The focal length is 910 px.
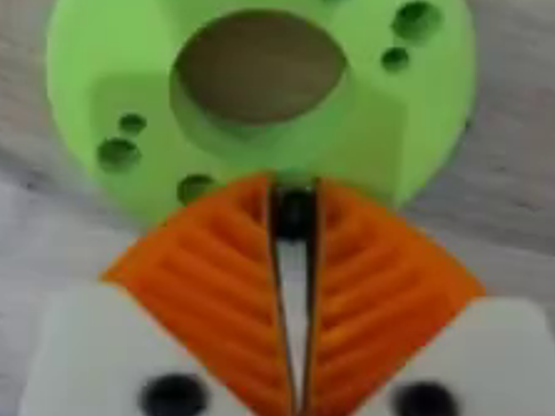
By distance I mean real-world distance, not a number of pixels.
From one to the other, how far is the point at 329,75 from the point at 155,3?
47mm

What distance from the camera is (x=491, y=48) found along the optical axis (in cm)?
20.2

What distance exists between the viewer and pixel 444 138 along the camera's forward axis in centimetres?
19.3

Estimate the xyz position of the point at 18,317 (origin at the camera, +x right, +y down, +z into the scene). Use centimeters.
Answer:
(-7.0, 2.9, 24.7)

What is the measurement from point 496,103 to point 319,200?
5.5cm

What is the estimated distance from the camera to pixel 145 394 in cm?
13.9

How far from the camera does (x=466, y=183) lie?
0.735 feet

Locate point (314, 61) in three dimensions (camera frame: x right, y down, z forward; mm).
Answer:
(8, -33, 200)

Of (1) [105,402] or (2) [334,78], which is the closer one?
(1) [105,402]

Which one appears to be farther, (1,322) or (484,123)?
(1,322)

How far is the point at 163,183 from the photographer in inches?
7.76

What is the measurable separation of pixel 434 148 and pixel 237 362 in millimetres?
71

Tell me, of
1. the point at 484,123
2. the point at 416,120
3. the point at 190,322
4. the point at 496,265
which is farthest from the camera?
the point at 496,265

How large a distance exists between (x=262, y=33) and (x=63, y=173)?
0.201 feet

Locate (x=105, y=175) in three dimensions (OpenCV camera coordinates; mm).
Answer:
(-37, -7, 196)

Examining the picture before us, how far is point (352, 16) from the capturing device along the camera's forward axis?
0.174 m

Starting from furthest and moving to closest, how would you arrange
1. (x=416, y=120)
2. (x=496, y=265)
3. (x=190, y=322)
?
1. (x=496, y=265)
2. (x=416, y=120)
3. (x=190, y=322)

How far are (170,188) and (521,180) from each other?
0.287 feet

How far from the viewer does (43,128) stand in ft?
0.695

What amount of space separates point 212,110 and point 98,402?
87 mm

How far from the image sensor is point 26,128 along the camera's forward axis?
0.694ft

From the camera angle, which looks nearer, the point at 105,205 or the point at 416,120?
the point at 416,120

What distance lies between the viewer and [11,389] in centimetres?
26.4
